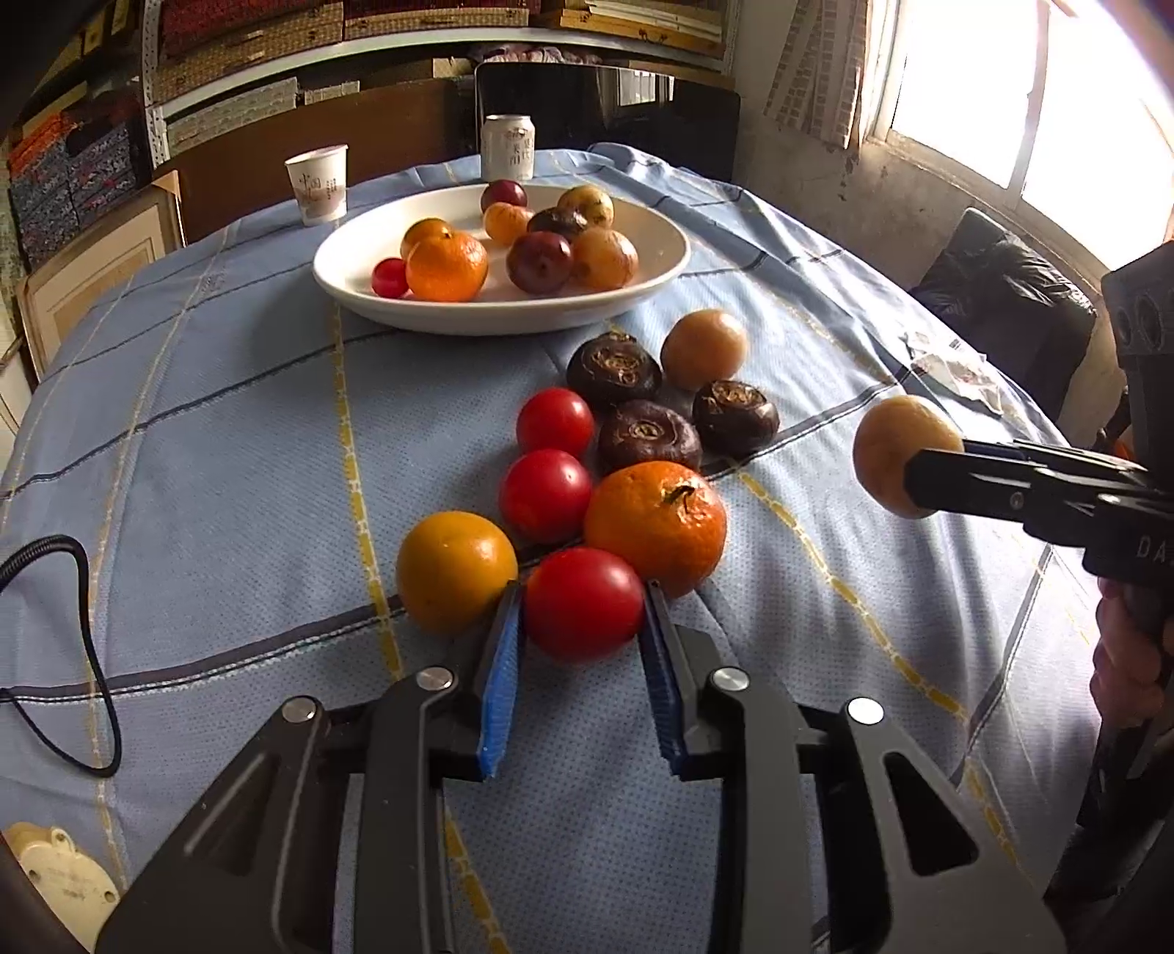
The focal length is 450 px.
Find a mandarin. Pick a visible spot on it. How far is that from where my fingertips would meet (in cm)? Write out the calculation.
Where the fingertips would meet: at (579, 601), depth ~ 13.1 cm
Mandarin: at (655, 525), depth ~ 12.6 cm
Forward = object depth - fingertip depth = 12.6 - 13.1 = -0.5 cm
Right of the fingertips ~ 2.1 cm
Down from the fingertips ~ -2.3 cm
Total distance = sqrt(forward**2 + right**2 + down**2) = sqrt((-0.5)**2 + 2.1**2 + (-2.3)**2) = 3.2 cm
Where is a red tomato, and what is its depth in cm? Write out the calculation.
Pixel: (584, 606)
Opposite edges: (524, 604), (643, 604)
Size in the image = 643 - 524 = 119 px
Actual size ~ 2.9 cm
Depth = focal length * actual size / size in the image = 450 * 2.9 / 119 = 11.0 cm
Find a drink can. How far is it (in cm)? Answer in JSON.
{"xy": [508, 147], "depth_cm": 41.6}
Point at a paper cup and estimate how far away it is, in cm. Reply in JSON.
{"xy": [318, 184], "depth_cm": 33.8}
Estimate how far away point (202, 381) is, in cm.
20.3
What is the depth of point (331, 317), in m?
0.244
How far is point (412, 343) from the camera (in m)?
0.228
